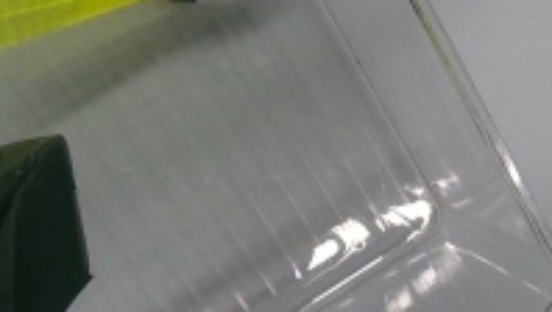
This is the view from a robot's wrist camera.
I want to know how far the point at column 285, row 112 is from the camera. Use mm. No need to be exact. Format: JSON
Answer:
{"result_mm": 187}
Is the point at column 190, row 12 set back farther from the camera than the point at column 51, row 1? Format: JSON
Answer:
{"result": true}
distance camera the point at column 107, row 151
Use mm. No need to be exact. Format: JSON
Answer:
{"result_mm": 183}
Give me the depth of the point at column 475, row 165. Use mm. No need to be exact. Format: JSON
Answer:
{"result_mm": 195}
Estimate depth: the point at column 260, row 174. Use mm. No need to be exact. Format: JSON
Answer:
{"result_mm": 189}
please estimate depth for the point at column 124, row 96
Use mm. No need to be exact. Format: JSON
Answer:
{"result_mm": 182}
